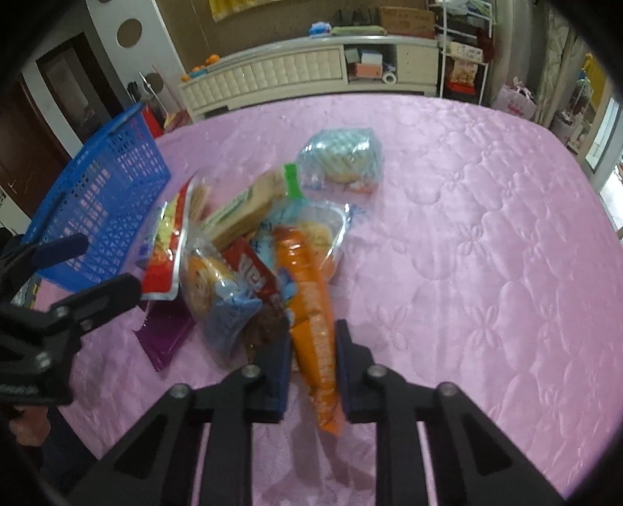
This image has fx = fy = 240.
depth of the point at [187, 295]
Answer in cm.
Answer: 15.0 centimetres, roughly.
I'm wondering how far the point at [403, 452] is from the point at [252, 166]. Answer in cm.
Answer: Somewhere around 29.9 centimetres.
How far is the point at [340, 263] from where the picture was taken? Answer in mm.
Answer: Its depth is about 185 millimetres.
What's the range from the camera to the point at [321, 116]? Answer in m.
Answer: It's 0.307 metres away.
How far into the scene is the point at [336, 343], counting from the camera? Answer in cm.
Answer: Looks like 10.3 centimetres.
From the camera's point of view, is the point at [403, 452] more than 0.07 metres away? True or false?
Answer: False.
